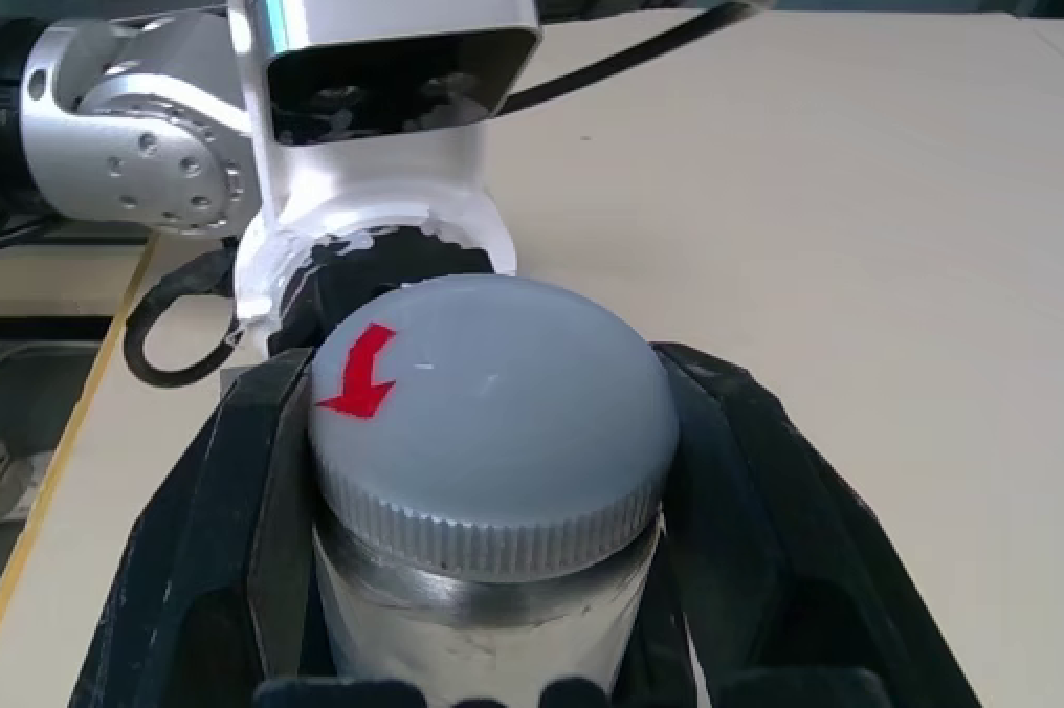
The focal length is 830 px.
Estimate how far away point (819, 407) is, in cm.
30.3
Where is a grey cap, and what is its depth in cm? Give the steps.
Position in the image: (493, 426)
Opposite edges: (311, 428), (677, 428)
Size in the image = 677 − 311 = 366 px
Real size ≈ 4.5 cm
Distance = focal length × real size / size in the image = 830 × 4.5 / 366 = 10.2 cm
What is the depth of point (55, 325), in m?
1.075
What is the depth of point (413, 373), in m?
0.105
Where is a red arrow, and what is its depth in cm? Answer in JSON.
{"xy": [361, 394], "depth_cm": 10.4}
